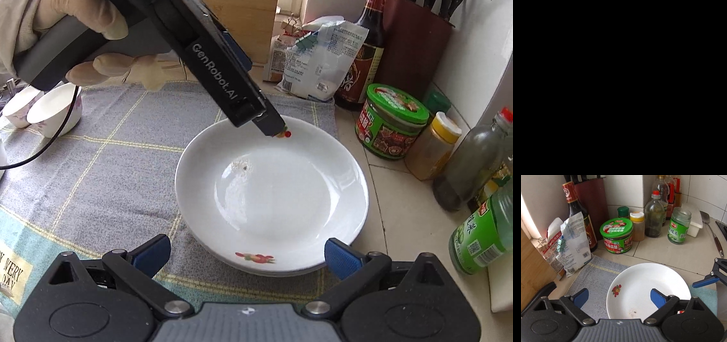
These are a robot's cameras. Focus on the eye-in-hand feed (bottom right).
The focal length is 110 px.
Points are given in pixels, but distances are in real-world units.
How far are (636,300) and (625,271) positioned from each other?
7.3 cm

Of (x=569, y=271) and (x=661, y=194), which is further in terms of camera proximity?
(x=661, y=194)

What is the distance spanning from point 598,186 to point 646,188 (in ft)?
0.53

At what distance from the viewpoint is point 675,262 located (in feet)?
1.03

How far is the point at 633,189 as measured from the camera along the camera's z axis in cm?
31.1

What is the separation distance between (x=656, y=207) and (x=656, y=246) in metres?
0.14

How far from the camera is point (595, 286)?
0.900ft

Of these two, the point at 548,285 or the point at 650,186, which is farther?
the point at 650,186

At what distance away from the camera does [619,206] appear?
0.38 metres

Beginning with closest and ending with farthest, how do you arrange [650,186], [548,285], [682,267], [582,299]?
[582,299], [548,285], [682,267], [650,186]

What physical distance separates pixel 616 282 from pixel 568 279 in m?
0.17

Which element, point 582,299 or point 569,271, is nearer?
point 582,299

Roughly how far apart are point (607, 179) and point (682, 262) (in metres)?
0.38

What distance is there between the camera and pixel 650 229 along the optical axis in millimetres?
377

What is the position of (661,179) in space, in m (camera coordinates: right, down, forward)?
(0.146, -0.302, 0.304)

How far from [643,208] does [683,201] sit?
0.48 m

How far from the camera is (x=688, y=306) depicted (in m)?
0.07

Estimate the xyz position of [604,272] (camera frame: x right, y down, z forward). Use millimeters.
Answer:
(-56, 39, 303)

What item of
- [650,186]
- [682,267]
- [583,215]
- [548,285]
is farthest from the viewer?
[650,186]

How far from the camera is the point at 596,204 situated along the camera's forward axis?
1.038ft

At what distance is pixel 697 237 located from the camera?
0.40m

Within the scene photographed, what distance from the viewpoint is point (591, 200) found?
0.29 meters

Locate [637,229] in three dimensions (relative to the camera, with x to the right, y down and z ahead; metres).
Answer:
(0.046, -0.098, 0.352)
